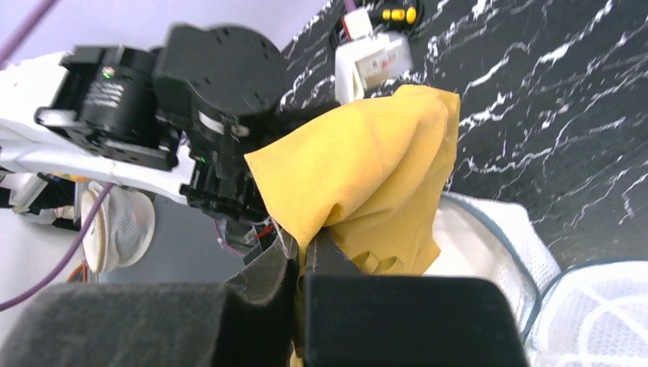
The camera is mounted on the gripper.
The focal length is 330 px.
How far does the camera sit from pixel [321, 219]? A rough figure will do. Don't use digits.
Answer: Eleven centimetres.
What distance separates pixel [116, 227] from the camera? A rough figure will do. Don't use digits.
Answer: Sixty-one centimetres.
Of pixel [318, 202] and pixel [354, 248], which is a longer way from the camera?
Answer: Pixel [354, 248].
Please determine how far apart pixel [247, 127] and pixel [354, 248] are. A rough figure will do. Don't use digits.
Answer: Ten centimetres.
In this image, which is closer: pixel [247, 127] or pixel [446, 16]?
Answer: Pixel [247, 127].
Pixel [524, 339] — depth? A rough figure will do. Don't use digits.
Answer: Twenty-five centimetres.
What's the length of the vector from pixel [446, 16] to pixel [116, 227]? A rough figure will do. Don't use digits.
Answer: Sixty-six centimetres.
What's the distance between pixel [321, 219] and pixel [524, 339]? A rough figure will do. Don't use digits.
Answer: Twenty-four centimetres.
